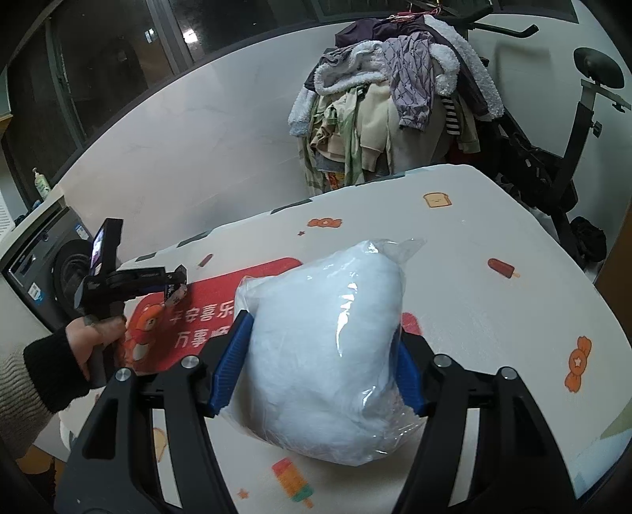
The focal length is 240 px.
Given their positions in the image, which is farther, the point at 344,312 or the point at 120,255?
the point at 120,255

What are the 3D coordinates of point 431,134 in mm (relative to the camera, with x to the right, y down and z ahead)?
(317, -326, 558)

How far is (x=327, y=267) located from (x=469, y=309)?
0.590 ft

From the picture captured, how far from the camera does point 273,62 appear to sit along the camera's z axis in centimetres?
80.7

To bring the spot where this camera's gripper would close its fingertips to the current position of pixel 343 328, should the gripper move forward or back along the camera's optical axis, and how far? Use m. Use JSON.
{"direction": "back", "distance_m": 0.040}

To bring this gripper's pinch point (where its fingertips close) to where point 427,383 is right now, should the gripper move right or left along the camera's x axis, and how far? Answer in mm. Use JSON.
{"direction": "right", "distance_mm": 36}

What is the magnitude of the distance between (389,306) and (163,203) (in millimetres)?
1255

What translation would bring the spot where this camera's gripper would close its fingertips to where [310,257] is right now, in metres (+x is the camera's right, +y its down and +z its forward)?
(-0.009, -0.030, 0.212)

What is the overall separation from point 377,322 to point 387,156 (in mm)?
595

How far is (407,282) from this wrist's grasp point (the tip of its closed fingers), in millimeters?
162

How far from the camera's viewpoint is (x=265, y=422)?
9.0 centimetres

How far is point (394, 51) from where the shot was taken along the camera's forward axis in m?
0.468

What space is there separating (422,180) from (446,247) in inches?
7.24

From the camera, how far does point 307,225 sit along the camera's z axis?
40.5 centimetres

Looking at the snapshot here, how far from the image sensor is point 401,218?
34.1 centimetres

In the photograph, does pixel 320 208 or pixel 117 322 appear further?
pixel 320 208

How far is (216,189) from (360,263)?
44.84 inches

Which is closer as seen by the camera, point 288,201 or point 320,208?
point 320,208

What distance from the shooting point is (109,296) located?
20.3cm

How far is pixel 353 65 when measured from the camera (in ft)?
1.828

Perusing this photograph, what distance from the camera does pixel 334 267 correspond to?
4.36 inches

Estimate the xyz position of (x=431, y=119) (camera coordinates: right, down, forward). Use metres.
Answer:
(0.309, -0.357, 0.526)

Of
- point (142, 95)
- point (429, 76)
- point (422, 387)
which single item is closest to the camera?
point (422, 387)

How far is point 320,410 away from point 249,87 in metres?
1.135

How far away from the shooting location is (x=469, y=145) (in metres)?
0.578

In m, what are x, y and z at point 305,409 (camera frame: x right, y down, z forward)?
(-0.004, 0.064, 0.085)

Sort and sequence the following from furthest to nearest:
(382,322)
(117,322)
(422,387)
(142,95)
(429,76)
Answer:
(142,95) > (429,76) > (117,322) > (382,322) > (422,387)
